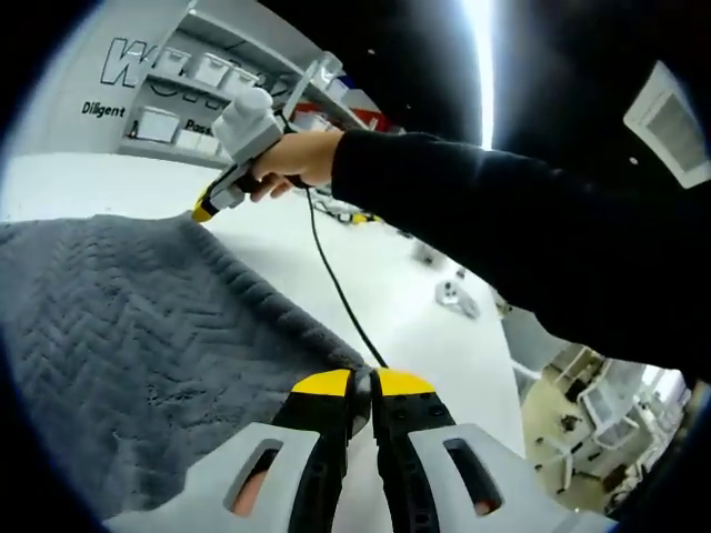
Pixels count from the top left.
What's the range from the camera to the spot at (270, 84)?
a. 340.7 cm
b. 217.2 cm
b. 217.2 cm
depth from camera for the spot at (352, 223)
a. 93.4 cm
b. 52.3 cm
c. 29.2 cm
a. 93.4 cm
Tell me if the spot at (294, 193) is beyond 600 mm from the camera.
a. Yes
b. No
a. Yes
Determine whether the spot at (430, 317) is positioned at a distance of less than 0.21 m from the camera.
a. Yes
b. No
b. No
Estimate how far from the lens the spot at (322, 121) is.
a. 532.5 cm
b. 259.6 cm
b. 259.6 cm
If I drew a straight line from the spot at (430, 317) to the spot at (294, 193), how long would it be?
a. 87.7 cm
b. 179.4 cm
a. 87.7 cm
